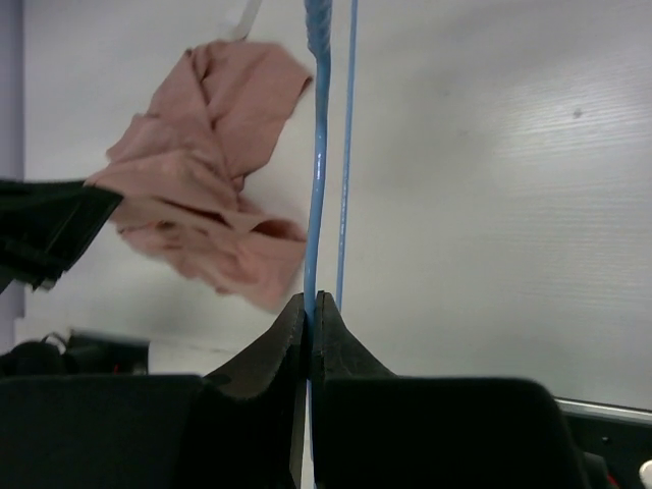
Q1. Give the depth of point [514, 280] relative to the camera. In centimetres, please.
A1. About 36.6 cm.

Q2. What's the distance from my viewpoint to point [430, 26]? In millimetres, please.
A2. 400 mm from the camera.

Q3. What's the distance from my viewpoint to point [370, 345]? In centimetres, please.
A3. Close to 43.4 cm.

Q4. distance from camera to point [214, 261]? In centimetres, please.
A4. I'd estimate 48.6 cm.

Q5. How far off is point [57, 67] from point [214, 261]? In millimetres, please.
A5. Roughly 534 mm in a straight line.

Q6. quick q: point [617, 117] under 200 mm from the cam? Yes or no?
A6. No

